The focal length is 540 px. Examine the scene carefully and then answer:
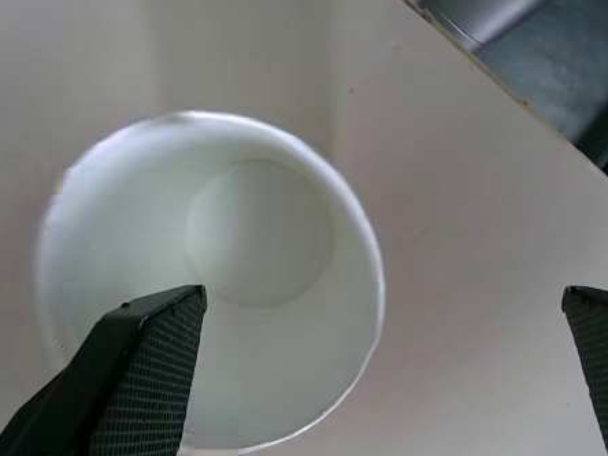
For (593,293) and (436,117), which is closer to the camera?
(593,293)

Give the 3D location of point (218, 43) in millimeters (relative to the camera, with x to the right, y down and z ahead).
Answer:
(-29, -64, 191)

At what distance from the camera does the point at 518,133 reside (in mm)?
196

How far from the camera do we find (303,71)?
0.631 ft

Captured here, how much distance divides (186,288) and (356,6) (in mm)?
130

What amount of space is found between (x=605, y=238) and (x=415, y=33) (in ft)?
0.35

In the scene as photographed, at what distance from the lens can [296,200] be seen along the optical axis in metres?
0.19

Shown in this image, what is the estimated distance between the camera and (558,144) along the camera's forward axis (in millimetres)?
197

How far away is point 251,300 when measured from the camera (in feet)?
0.63

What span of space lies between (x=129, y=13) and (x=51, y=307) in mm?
118

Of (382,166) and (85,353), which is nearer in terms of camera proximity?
(85,353)

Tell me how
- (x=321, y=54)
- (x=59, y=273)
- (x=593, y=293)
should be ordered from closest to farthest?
(x=593, y=293) → (x=59, y=273) → (x=321, y=54)

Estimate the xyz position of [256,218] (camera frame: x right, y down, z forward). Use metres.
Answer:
(-0.016, -0.003, 0.193)

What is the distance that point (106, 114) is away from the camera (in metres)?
0.20

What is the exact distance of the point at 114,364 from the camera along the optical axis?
0.219ft

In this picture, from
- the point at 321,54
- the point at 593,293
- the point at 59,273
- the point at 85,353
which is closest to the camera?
the point at 85,353

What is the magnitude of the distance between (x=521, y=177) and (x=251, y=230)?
0.331 feet

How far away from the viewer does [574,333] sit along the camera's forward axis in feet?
0.33

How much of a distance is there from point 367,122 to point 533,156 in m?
0.06

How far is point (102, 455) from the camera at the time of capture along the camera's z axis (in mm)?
61

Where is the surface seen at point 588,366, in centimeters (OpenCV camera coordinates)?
(5.1, 2.5, 9.4)

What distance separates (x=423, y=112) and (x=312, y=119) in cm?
4.0

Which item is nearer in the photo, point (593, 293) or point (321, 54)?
point (593, 293)
